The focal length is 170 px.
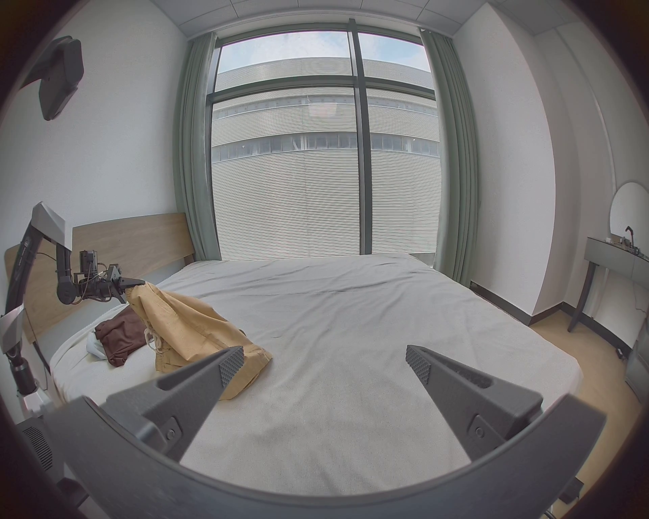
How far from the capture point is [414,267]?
1.11 meters

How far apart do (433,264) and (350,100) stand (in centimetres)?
176.0

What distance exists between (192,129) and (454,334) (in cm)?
218.2

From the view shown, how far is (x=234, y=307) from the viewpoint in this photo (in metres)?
0.71

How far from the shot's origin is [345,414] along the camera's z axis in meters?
0.28

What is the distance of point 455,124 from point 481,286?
1541 millimetres

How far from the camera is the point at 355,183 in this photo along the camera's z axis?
1495 millimetres

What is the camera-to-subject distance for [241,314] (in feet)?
2.14

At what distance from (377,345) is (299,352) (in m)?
0.22

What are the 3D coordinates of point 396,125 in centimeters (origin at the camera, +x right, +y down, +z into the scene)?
(64.6, -119.8, 125.9)

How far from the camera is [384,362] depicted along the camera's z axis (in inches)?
15.83

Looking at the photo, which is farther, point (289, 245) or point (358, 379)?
point (289, 245)

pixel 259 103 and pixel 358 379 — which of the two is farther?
pixel 259 103

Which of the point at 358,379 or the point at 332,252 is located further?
the point at 332,252

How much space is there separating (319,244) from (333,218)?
26.5 centimetres

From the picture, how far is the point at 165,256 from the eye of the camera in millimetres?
1078

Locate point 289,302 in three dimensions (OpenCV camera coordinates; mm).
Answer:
(-154, 186, 749)

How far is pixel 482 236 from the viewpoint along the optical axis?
4.246ft

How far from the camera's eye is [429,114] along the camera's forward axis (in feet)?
3.98

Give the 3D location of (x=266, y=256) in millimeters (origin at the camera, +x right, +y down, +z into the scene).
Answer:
(-545, -30, 1606)

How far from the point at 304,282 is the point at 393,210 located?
1034 millimetres
